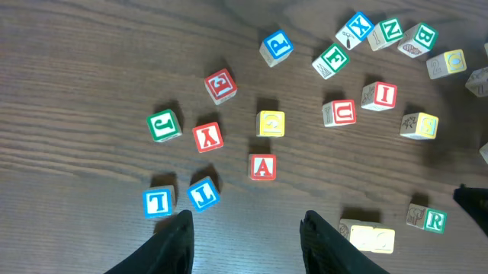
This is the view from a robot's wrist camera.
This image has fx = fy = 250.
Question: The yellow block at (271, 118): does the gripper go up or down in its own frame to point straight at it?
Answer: Down.

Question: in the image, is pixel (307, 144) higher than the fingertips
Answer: Yes.

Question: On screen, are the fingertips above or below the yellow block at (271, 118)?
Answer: Below.

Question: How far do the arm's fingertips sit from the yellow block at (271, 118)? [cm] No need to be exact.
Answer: Around 22 cm.

